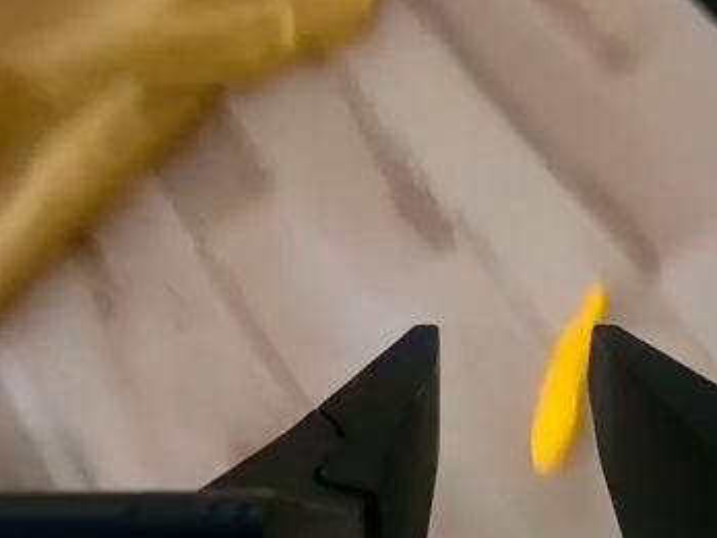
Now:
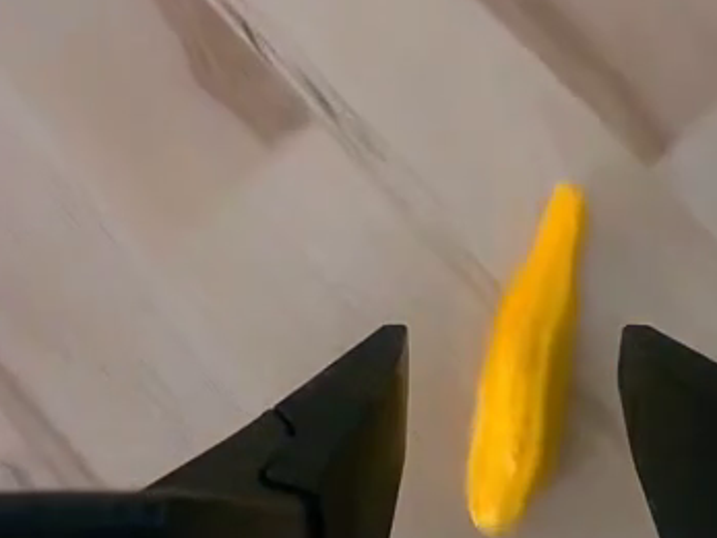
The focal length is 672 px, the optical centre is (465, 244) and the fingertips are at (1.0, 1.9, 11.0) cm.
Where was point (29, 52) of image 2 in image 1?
[304, 187]
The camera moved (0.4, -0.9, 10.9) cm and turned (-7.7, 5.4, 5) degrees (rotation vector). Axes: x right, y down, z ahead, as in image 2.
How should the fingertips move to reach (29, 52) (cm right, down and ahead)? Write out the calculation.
In image 1: (304, 187)
Lens distortion: small
With the camera's turn undone = (304, 187) rotated by (7.7, -5.4, -5) degrees = (223, 109)
Disparity in x = 223 - 29 = 194 px
Pixels from centre = 223 - 465 = -242 px
Depth = (focal length · move right - pixels from centre · move ahead) / disparity = (672 · 0.4 - (-242) · 10.9) / 194 = (268.8 - (-2637.8)) / 194 = 2906.6 / 194 = 15.0 cm
Right of the camera = (x - centre x) · depth / focal length = (29 - 465) · 15.0 / 672 = -9.7 cm
Down from the camera = (y - centre y) · depth / focal length = (52 - 244) · 15.0 / 672 = -4.3 cm
From the fingertips = (right, down, depth) - fingertips = (-9.7, -4.3, 15.0) - (1.0, 1.9, 11.0) = (-10.7, -6.2, 4.0) cm
Would the fingertips close on that exact spot? no
